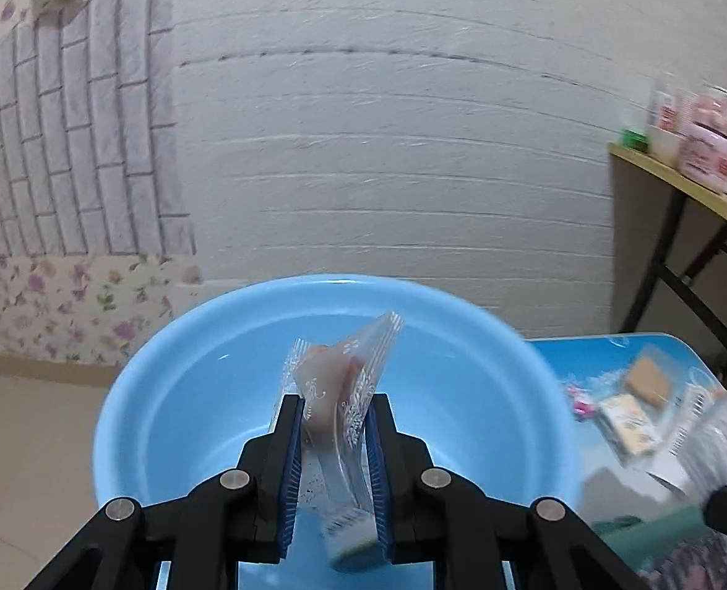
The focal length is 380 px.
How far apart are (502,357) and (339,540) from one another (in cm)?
14.7

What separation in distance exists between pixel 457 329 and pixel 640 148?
2.358ft

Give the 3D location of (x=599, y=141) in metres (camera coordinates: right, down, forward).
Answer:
(0.518, -0.335, 0.665)

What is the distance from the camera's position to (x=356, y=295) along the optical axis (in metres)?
0.288

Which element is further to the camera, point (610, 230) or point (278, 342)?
point (610, 230)

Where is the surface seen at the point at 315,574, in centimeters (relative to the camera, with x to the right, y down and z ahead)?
(-2.5, 16.3, 17.7)

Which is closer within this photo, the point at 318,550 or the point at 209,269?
the point at 318,550

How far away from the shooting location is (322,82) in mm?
597

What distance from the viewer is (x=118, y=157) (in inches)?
24.64

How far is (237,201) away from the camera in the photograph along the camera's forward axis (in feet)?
2.325

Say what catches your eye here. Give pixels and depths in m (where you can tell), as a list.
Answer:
- clear snack packet [342, 384]
- blue basin [163, 403]: 0.203 m

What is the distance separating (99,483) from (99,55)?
0.781 m

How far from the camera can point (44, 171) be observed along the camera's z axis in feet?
1.988

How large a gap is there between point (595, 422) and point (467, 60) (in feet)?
2.025

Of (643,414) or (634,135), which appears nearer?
(643,414)

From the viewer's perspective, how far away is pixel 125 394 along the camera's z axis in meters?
0.177

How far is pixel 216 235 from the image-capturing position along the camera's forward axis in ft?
2.441

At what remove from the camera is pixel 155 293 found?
811mm
